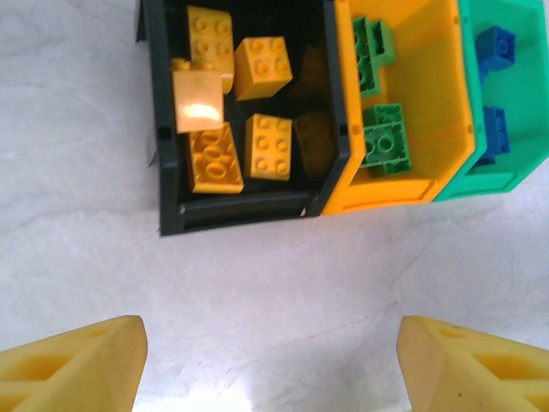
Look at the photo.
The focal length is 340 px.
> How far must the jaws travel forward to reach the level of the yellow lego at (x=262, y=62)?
192 millimetres
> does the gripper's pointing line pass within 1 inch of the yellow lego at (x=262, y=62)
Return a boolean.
false
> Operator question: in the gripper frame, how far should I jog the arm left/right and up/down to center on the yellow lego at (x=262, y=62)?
6 millimetres to the left; 60 millimetres up
